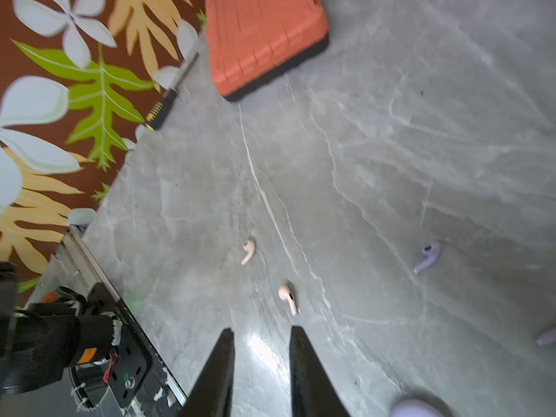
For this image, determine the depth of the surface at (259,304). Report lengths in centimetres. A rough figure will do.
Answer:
Depth: 29 centimetres.
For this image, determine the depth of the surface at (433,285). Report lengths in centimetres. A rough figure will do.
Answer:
Depth: 24 centimetres.
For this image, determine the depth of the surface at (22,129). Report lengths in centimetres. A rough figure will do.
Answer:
Depth: 39 centimetres.
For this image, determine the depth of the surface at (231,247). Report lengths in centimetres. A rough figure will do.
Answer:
Depth: 33 centimetres.
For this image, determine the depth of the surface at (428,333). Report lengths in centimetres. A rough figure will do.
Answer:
Depth: 23 centimetres.
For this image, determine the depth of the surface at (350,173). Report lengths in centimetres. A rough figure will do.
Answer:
Depth: 30 centimetres.
